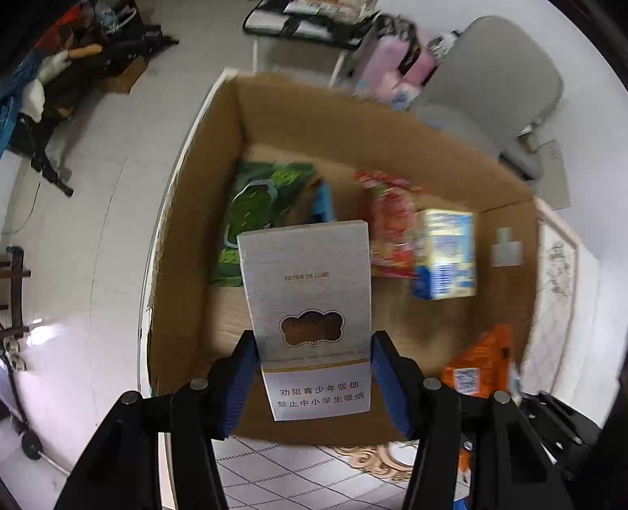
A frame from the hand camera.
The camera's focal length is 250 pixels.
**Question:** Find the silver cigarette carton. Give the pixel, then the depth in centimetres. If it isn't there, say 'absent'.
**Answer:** [307, 294], 10cm

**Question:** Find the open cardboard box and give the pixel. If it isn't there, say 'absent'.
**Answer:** [181, 253]

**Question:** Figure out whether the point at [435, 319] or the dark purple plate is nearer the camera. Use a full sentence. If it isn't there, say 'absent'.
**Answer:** absent

